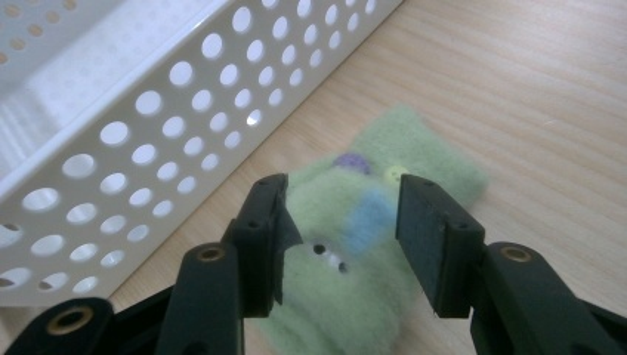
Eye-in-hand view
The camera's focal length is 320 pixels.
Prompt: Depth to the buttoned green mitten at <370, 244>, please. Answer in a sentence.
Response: The distance from the camera to the buttoned green mitten at <370, 244> is 12.4cm.

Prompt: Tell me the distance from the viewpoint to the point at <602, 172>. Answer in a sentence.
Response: The point at <602, 172> has a depth from the camera of 13.6cm.

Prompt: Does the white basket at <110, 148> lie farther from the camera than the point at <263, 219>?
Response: Yes

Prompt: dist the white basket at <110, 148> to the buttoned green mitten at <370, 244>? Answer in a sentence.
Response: The white basket at <110, 148> and the buttoned green mitten at <370, 244> are 9.8cm apart.

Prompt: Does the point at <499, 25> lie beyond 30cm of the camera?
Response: No

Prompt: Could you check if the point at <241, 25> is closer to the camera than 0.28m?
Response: Yes

